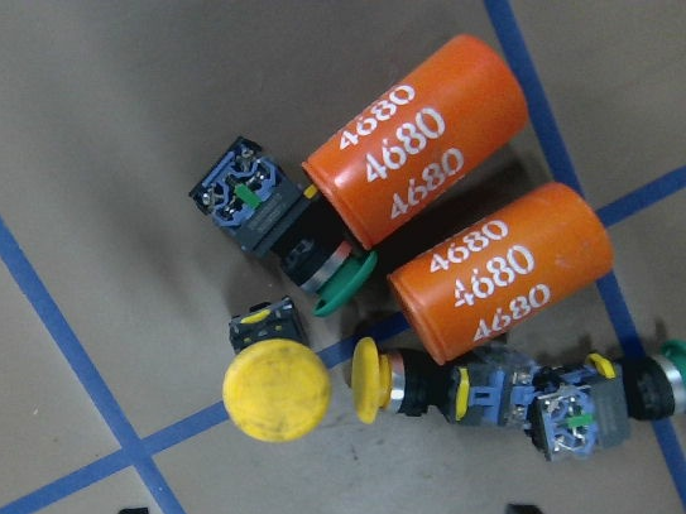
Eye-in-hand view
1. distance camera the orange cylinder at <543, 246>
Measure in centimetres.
22.8 centimetres
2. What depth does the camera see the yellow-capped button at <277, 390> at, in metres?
0.205 metres
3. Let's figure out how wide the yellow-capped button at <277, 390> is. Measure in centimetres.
3.8 centimetres
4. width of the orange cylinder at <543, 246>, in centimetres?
4.3 centimetres
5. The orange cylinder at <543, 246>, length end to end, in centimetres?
8.2 centimetres
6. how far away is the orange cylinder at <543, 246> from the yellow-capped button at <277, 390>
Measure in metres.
0.119 metres
